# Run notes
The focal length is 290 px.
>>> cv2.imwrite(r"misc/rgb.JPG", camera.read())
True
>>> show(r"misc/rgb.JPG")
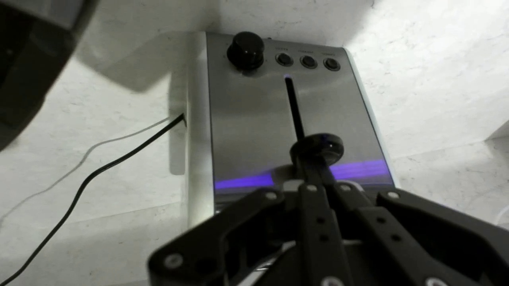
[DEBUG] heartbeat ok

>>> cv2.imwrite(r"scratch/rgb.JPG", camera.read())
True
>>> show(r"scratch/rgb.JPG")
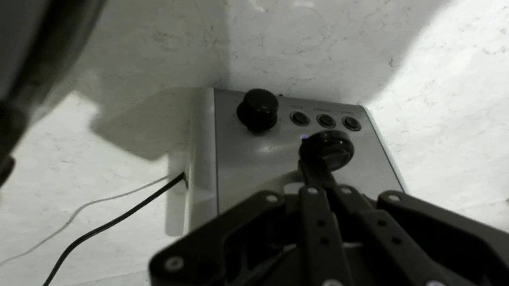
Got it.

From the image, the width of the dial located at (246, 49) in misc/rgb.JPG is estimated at 2.8 cm.
